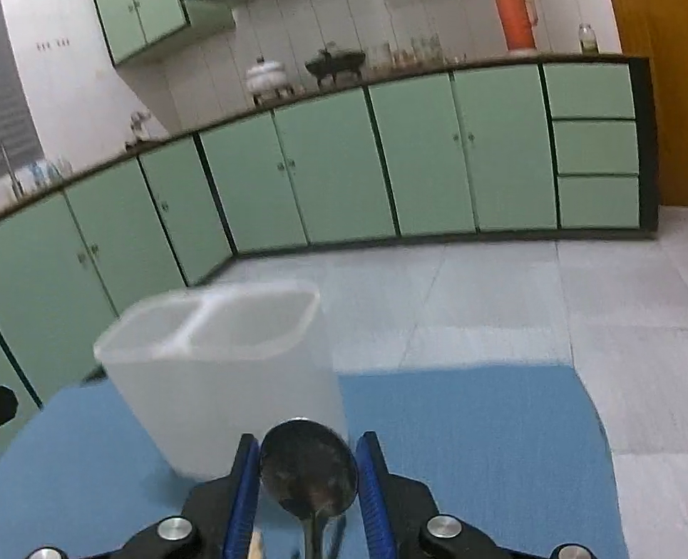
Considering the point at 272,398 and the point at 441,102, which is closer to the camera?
the point at 272,398

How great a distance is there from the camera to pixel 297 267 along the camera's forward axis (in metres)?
2.101

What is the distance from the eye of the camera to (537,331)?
1210 millimetres

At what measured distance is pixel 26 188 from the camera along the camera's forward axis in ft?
5.520

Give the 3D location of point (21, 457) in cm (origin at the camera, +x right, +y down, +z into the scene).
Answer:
(-35.7, 18.8, 35.8)

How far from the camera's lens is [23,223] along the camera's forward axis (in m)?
1.238

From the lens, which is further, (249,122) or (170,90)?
(170,90)

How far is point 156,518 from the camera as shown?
26.7cm

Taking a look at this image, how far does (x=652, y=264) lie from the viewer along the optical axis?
1398 millimetres

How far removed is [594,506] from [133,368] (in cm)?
29.7

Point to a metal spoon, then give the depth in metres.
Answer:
[308,478], 0.111 metres

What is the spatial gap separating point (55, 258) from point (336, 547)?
156.7cm

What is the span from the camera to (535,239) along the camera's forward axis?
179.1 centimetres

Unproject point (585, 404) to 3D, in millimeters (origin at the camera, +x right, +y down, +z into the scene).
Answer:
(187, 89, 288)

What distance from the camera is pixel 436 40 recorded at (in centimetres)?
165.7

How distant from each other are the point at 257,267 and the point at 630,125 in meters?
1.889

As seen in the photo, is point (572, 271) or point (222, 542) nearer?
point (222, 542)

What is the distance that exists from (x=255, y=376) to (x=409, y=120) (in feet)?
5.662
